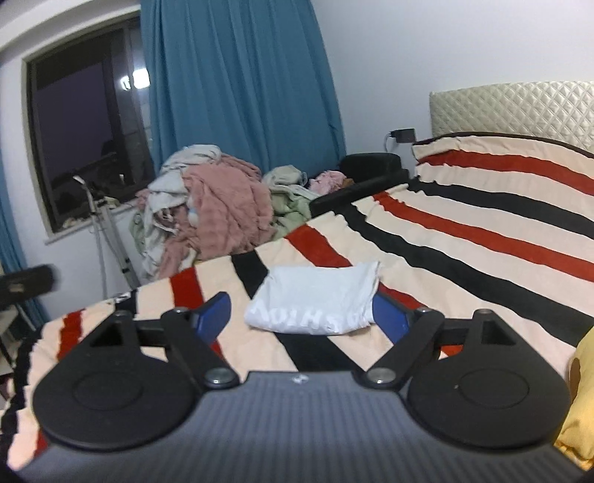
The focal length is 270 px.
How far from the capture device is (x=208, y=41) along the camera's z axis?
1555mm

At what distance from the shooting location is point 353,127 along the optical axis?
79.31 inches

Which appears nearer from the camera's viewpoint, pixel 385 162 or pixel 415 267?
pixel 415 267

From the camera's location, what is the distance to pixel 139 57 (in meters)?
1.517

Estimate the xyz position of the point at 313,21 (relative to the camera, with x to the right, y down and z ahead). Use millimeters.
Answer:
(97, -1703, 1812)

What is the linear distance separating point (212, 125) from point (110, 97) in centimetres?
88.6

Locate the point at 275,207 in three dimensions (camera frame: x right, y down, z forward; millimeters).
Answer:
(-143, -114, 1508)

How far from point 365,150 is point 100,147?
201.8 cm

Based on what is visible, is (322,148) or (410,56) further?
(322,148)

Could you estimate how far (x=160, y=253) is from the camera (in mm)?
1320

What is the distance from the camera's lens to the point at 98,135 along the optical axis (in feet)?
5.067

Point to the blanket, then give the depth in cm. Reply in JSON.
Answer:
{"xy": [482, 237], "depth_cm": 65.2}

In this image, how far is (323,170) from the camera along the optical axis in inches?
85.01

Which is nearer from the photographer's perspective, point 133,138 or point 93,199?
point 93,199

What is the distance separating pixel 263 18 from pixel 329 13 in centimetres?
52.1

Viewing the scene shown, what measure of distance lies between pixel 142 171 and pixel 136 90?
0.630 metres

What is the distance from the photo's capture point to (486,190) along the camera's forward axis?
814 mm

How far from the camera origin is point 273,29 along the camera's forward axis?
1.724 metres
